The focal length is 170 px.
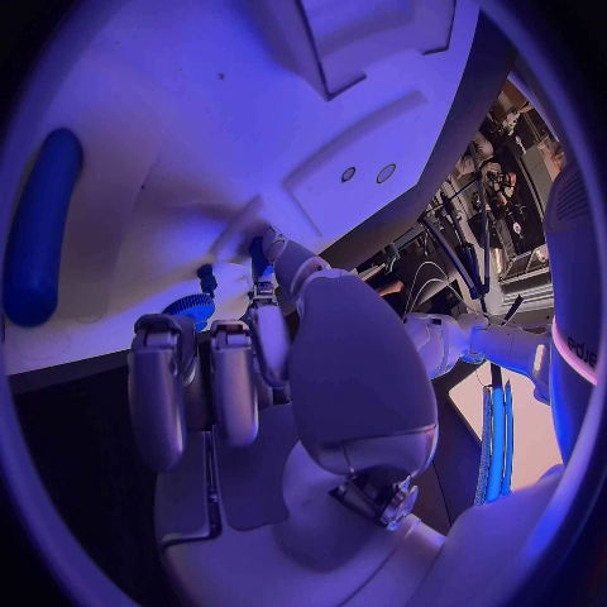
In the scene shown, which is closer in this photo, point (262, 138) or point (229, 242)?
point (262, 138)

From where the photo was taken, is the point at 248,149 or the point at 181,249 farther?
the point at 181,249

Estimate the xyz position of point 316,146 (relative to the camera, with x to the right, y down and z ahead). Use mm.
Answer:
(10, -75, 85)

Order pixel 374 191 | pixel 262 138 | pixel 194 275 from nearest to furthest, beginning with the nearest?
pixel 262 138, pixel 194 275, pixel 374 191

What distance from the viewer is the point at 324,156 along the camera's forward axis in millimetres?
91

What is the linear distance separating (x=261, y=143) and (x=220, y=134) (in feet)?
0.070

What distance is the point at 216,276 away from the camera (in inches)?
5.90

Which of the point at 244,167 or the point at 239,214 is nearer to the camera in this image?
the point at 244,167

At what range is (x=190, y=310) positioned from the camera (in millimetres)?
145

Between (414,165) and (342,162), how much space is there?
0.387ft

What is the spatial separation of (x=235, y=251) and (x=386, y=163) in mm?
137

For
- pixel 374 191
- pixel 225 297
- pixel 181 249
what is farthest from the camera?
pixel 225 297

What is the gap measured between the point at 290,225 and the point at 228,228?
5.5 centimetres

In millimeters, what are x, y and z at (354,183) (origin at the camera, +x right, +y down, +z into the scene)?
(46, -79, 123)

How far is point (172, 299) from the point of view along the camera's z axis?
0.132 metres

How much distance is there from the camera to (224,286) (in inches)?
6.99

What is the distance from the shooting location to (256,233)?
118 millimetres

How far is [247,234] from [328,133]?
75 millimetres

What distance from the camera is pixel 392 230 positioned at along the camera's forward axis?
412 mm

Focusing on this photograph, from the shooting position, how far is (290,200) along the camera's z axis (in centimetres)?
11.8

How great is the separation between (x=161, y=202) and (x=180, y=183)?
13mm

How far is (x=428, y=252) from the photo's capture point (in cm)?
110.2

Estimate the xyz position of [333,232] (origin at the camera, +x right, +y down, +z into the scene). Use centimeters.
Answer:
(4.0, -6.6, 19.1)
